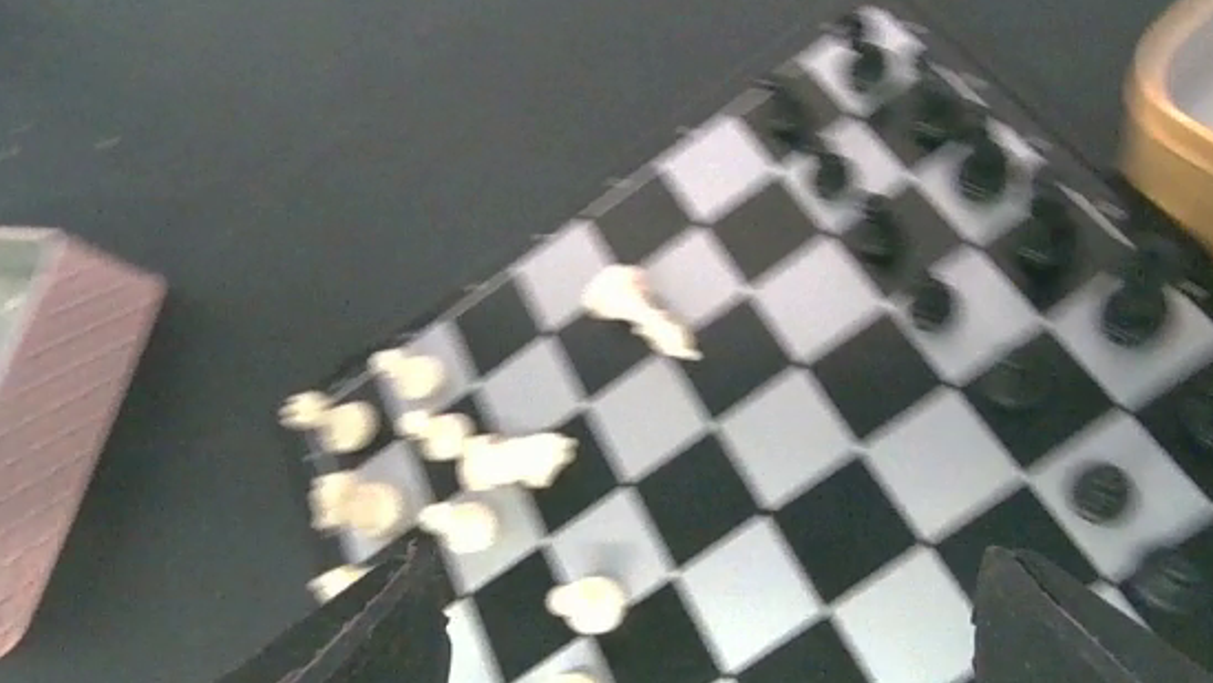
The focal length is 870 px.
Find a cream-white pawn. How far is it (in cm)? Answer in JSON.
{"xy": [593, 602], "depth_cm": 24.7}
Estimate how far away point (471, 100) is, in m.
0.381
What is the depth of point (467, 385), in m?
0.302
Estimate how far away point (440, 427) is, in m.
0.291
